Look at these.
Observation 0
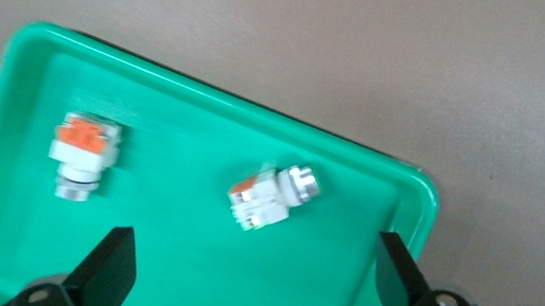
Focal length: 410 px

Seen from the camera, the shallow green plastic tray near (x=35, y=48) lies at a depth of 12.0 in.
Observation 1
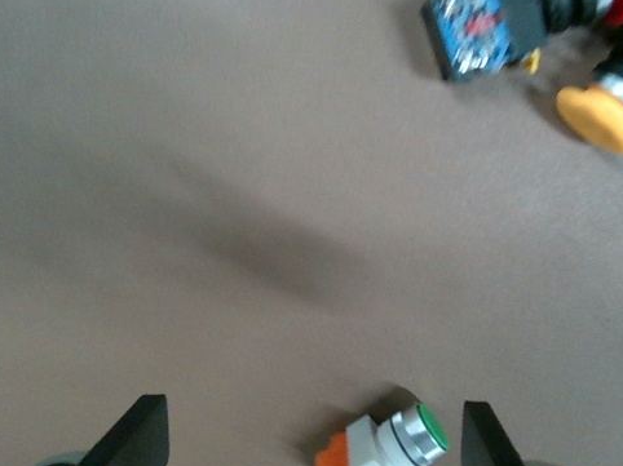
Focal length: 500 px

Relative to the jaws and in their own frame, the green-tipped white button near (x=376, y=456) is 0.9 in right, 1.7 in down and 2.5 in forward.
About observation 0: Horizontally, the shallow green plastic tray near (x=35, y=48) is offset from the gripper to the left.
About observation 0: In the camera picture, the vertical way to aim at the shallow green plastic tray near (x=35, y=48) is up.
